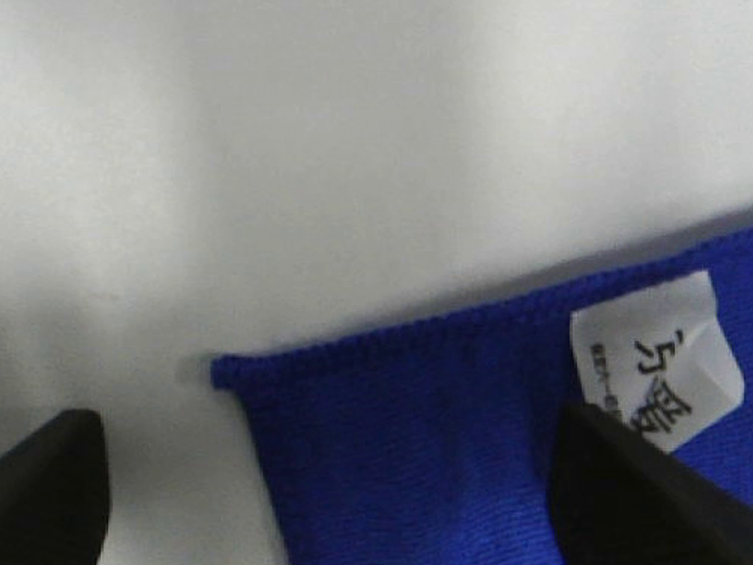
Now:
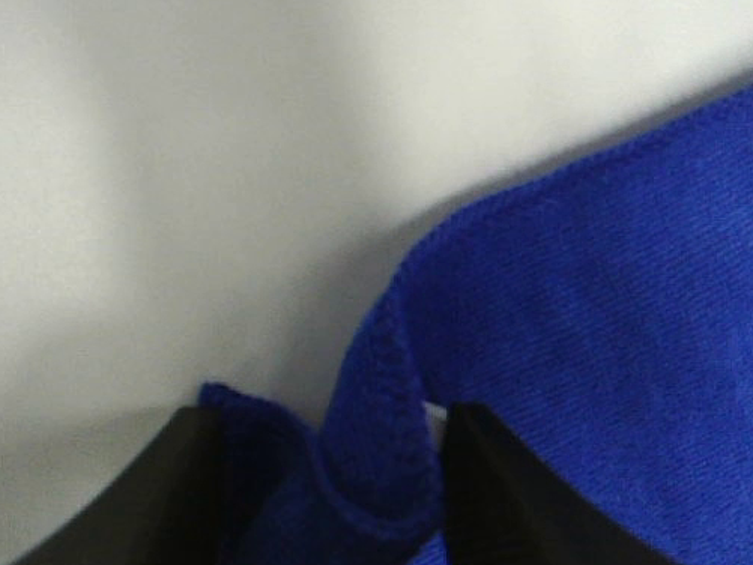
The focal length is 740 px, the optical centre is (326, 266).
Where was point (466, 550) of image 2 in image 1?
on the gripper
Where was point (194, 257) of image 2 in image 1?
[604, 206]
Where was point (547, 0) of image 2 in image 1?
out of view
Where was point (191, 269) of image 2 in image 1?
[599, 217]
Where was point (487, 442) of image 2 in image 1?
on the gripper
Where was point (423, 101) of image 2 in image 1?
out of view
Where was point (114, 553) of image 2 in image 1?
on the gripper
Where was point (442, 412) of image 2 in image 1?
on the gripper
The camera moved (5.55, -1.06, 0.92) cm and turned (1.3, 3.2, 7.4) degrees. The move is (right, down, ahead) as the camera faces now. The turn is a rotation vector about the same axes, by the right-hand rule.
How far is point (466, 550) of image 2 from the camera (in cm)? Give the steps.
Match in image 1: it moves with the camera, so can't triangulate
Estimated depth ≈ 10.4 cm
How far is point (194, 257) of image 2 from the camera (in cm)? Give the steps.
Match in image 1: (604, 206)
Lens distortion: small
Corrected for the turn = (604, 206) rotated by (-1.3, -3.2, -7.4) degrees = (549, 192)
Parallax in x = 549 − 194 = 355 px
Pixels from centre = 549 − 326 = 223 px
Depth = (focal length × move right − pixels from centre × move ahead) ÷ parallax = (740 × 5.55 − 223 × 0.92) ÷ 355 = (4107 − 205.16) ÷ 355 = 3901.84 ÷ 355 = 11.0 cm
